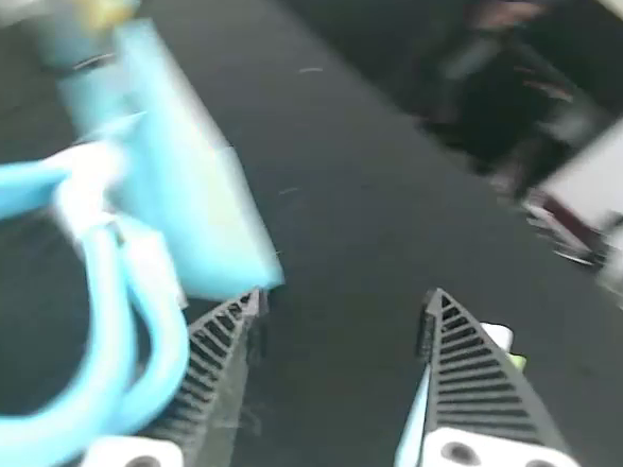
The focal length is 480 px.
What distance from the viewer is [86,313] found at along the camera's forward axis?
29.7cm

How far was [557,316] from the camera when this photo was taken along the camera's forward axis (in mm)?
418

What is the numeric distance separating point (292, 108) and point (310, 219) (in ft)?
0.396

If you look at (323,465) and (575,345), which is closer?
(323,465)

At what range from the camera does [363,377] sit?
334 mm

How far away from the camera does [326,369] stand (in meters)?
0.328

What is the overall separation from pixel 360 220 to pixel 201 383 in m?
0.316

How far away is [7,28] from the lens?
15.26 inches

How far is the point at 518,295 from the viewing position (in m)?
0.416

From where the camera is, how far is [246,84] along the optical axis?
0.441 metres

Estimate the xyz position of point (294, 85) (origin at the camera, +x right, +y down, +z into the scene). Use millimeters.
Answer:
(-16, -143, 460)

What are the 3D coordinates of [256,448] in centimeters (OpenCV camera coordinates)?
(-3.3, 12.9, 29.0)

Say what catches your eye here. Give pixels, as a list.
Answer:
- pouch (177, 204)

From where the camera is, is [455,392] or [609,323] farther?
[609,323]

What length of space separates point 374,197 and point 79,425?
0.359 m

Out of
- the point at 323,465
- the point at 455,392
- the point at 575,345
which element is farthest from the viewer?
the point at 575,345

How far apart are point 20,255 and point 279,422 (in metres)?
0.192

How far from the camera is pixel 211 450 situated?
0.090 m
